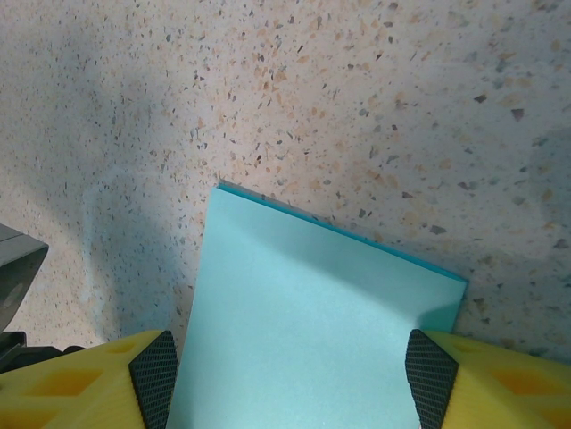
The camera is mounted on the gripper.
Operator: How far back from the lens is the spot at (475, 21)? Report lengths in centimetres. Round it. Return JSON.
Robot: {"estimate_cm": 8}
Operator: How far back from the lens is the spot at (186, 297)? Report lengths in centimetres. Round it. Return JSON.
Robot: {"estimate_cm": 16}
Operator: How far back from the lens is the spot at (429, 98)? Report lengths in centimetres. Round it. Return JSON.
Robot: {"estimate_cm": 9}
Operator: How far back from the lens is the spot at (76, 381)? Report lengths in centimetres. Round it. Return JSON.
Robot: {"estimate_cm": 7}
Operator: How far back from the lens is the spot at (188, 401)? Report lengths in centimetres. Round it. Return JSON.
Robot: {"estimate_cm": 17}
